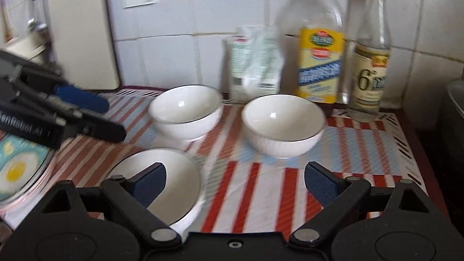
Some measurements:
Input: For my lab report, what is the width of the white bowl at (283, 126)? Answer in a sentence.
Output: The breadth of the white bowl at (283, 126) is about 0.112 metres.
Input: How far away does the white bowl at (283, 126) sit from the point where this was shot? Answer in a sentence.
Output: The white bowl at (283, 126) sits 0.381 metres from the camera.
